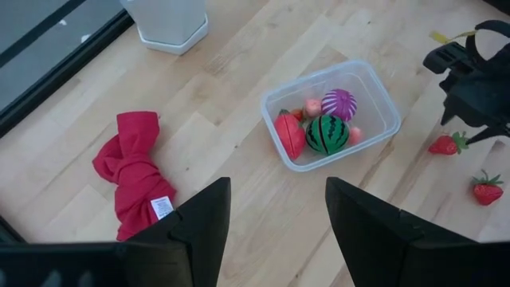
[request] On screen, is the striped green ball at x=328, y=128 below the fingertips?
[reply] no
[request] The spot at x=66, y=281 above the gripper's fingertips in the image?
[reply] no
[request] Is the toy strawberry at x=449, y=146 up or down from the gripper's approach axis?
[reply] down
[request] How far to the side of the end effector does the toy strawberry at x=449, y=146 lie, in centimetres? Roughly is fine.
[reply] right: 29 cm
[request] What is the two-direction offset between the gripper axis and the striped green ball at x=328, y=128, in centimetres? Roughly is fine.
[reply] right: 9 cm, down: 5 cm
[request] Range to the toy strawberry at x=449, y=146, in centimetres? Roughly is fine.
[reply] 40 cm
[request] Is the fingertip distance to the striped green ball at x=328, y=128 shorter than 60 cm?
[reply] yes
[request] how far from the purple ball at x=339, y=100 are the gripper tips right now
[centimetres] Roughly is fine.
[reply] 32 cm
